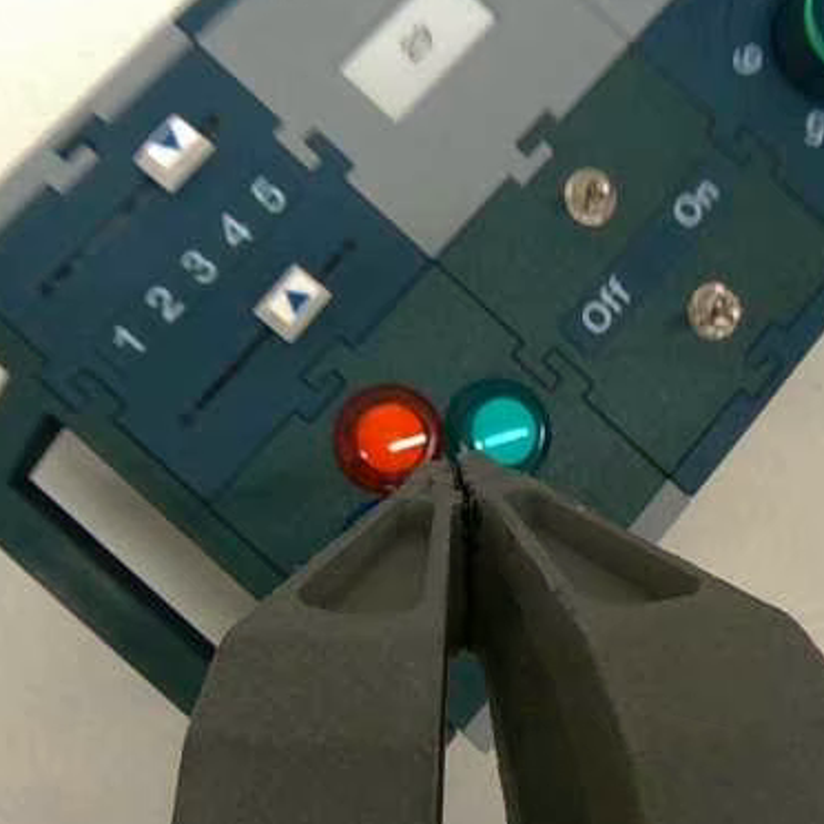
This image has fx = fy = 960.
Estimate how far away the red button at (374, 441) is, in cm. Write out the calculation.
True size ≈ 3.2 cm
Endpoints: (342, 468), (425, 399)
Size in pixels = √((425 − 342)² + (468 − 399)²) = 108 px
Depth = focal length × true size / size in pixels = 960 × 3.2 / 108 = 28.4 cm
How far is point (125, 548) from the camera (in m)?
0.356
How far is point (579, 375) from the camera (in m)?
0.296
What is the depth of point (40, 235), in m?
0.281
